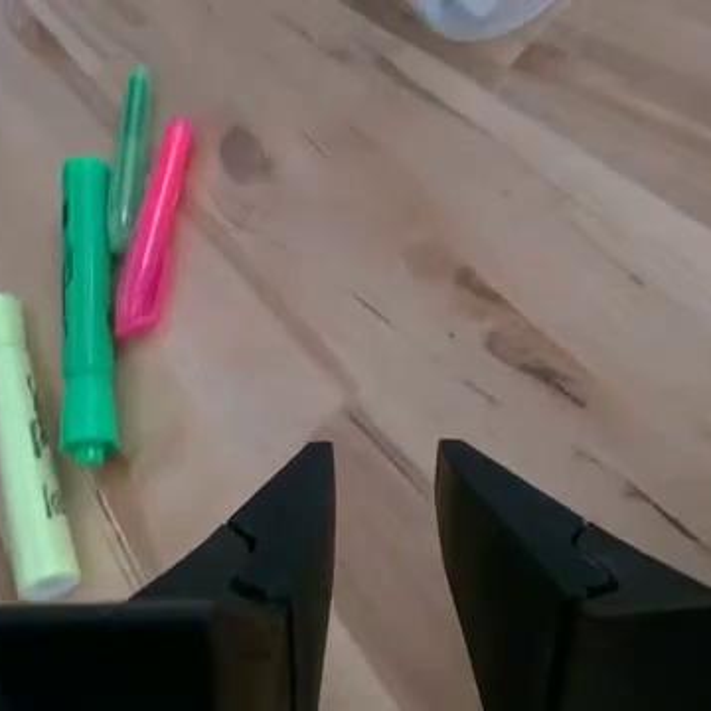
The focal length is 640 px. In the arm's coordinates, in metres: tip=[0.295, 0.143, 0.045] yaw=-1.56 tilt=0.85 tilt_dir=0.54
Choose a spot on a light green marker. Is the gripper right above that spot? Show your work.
Light green marker: at (44, 553)
Going straight down, the gripper lands at: (490, 499)
Offset right in the picture ≈ -0.130 m
Offset up in the picture ≈ -0.011 m
Picture right, in the arm's axes = (cos(yaw), sin(yaw)) = (cos(-1.56), sin(-1.56)) = (0.011, -1.000)
Picture up, in the arm's axes = (-sin(yaw), cos(yaw)) = (1.000, 0.011)
Move = offset right * picture right + offset up * picture up = -0.130 * (0.011, -1.000) + (-0.011) * (1.000, 0.011) = (-0.012, 0.130) m
Target = tip + move = (0.295, 0.143) + (-0.012, 0.130) = (0.283, 0.273) m
Length of the move = sqrt((-0.012)^2 + 0.130^2) = 0.131 m
Lined up (within 0.02 m)? 0.131 >= 0.02, so no
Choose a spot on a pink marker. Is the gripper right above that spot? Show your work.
Pink marker: at (145, 275)
Going straight down, the gripper lands at: (490, 499)
Offset right in the picture ≈ -0.109 m
Offset up in the picture ≈ 0.081 m
Picture right, in the arm's axes = (cos(yaw), sin(yaw)) = (cos(-1.56), sin(-1.56)) = (0.011, -1.000)
Picture up, in the arm's axes = (-sin(yaw), cos(yaw)) = (1.000, 0.011)
Move = offset right * picture right + offset up * picture up = -0.109 * (0.011, -1.000) + 0.081 * (1.000, 0.011) = (0.080, 0.110) m
Target = tip + move = (0.295, 0.143) + (0.080, 0.110) = (0.375, 0.253) m
Length of the move = sqrt(0.080^2 + 0.110^2) = 0.136 m
Lined up (within 0.02 m)? 0.136 >= 0.02, so no
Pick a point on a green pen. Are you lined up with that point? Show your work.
Green pen: at (135, 111)
Going straight down, the gripper lands at: (490, 499)
Offset right in the picture ≈ -0.126 m
Offset up in the picture ≈ 0.159 m
Picture right, in the arm's axes = (cos(yaw), sin(yaw)) = (cos(-1.56), sin(-1.56)) = (0.011, -1.000)
Picture up, in the arm's axes = (-sin(yaw), cos(yaw)) = (1.000, 0.011)
Move = offset right * picture right + offset up * picture up = -0.126 * (0.011, -1.000) + 0.159 * (1.000, 0.011) = (0.158, 0.128) m
Target = tip + move = (0.295, 0.143) + (0.158, 0.128) = (0.453, 0.271) m
Length of the move = sqrt(0.158^2 + 0.128^2) = 0.203 m
Lined up (within 0.02 m)? 0.203 >= 0.02, so no
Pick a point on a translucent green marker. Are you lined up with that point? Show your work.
Translucent green marker: at (87, 435)
Going straight down, the gripper lands at: (490, 499)
Offset right in the picture ≈ -0.118 m
Offset up in the picture ≈ 0.024 m
Picture right, in the arm's axes = (cos(yaw), sin(yaw)) = (cos(-1.56), sin(-1.56)) = (0.011, -1.000)
Picture up, in the arm's axes = (-sin(yaw), cos(yaw)) = (1.000, 0.011)
Move = offset right * picture right + offset up * picture up = -0.118 * (0.011, -1.000) + 0.024 * (1.000, 0.011) = (0.023, 0.118) m
Target = tip + move = (0.295, 0.143) + (0.023, 0.118) = (0.318, 0.261) m
Length of the move = sqrt(0.023^2 + 0.118^2) = 0.120 m
Lined up (within 0.02 m)? 0.120 >= 0.02, so no
